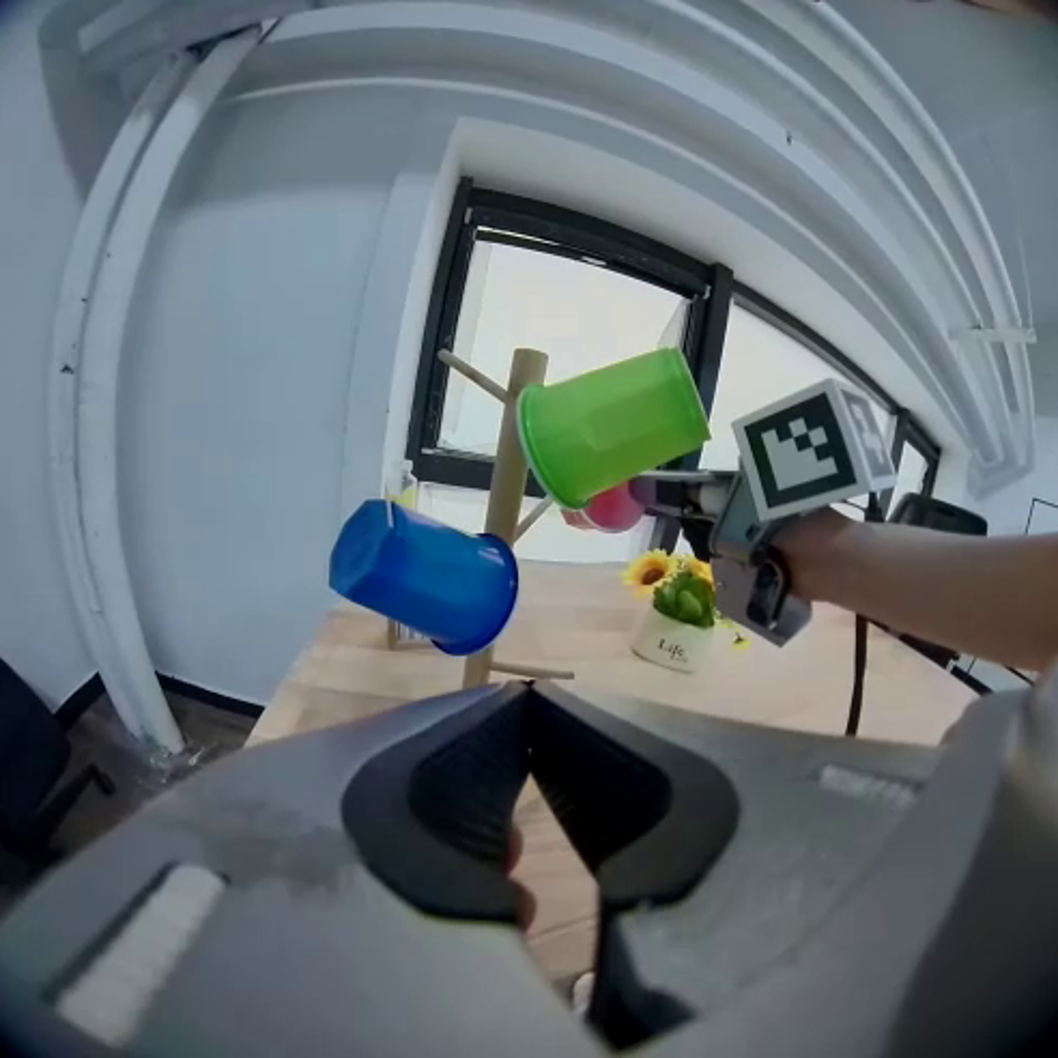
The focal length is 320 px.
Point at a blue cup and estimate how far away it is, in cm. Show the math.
Position in the image: (446, 581)
Edge pixels: (400, 622), (448, 528)
Size in pixels = √((448 − 400)² + (622 − 528)²) = 106 px
True size ≈ 4.8 cm
Distance from the camera = focal length × true size ÷ size in pixels = 320 × 4.8 ÷ 106 = 14.5 cm
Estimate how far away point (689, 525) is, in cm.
24.6
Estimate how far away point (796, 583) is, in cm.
17.6
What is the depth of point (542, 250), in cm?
84.0
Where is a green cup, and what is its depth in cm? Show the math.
Position in the image: (607, 424)
Edge pixels: (527, 458), (695, 391)
Size in pixels = √((695 − 527)² + (458 − 391)²) = 181 px
True size ≈ 8.0 cm
Distance from the camera = focal length × true size ÷ size in pixels = 320 × 8.0 ÷ 181 = 14.1 cm
